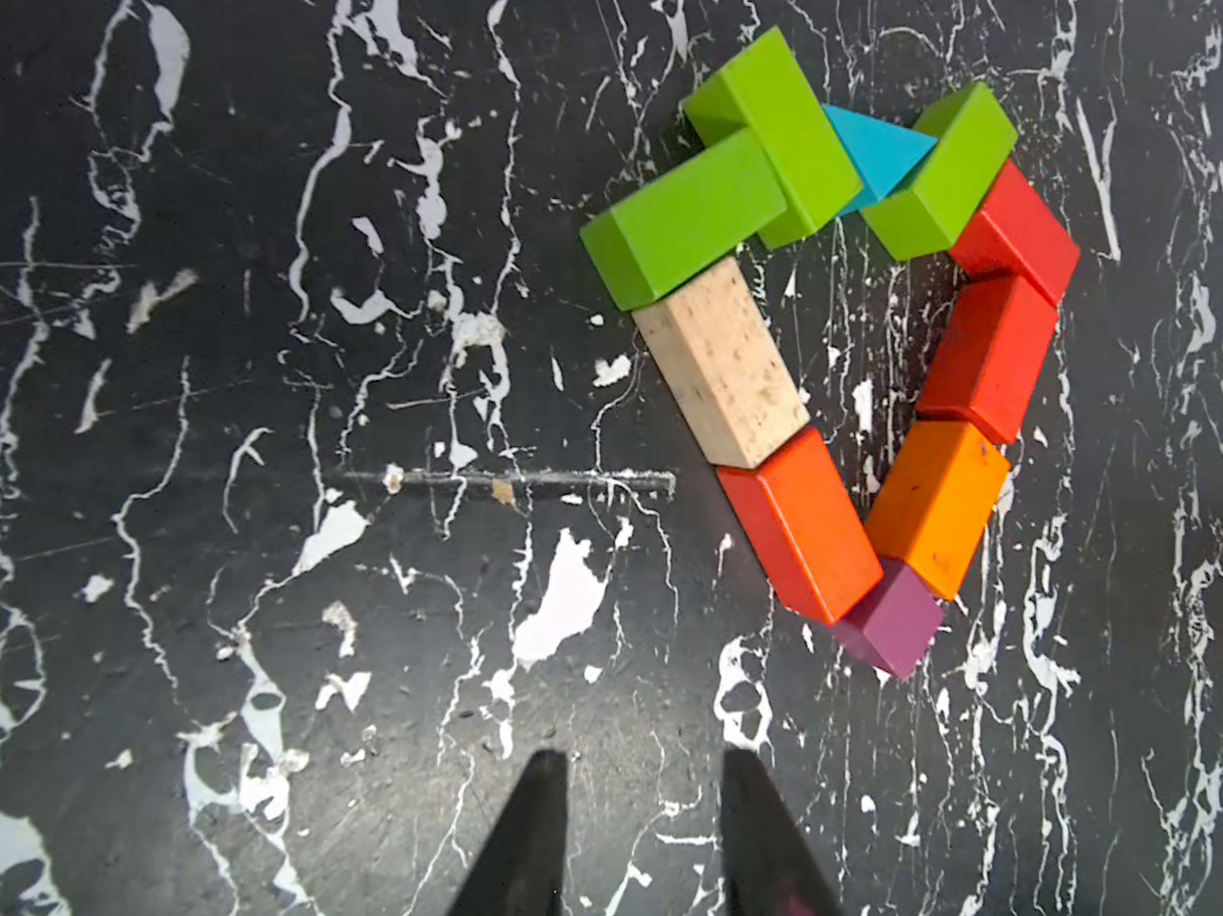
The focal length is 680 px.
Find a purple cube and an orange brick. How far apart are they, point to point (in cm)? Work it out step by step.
Purple cube: at (886, 631), depth ≈ 24.2 cm
Orange brick: at (793, 505), depth ≈ 22.6 cm
Offset across the image ≈ 5.8 cm
Depth offset = 24.2 - 22.6 = 1.6 cm
Distance = √(offset across the image² + depth offset²) = √(5.8² + 1.6²) = 6.0 cm
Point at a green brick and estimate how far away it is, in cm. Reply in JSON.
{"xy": [760, 95], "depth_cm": 22.1}
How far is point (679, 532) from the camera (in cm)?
24.1
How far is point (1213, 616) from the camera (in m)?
0.386
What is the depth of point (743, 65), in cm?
21.9
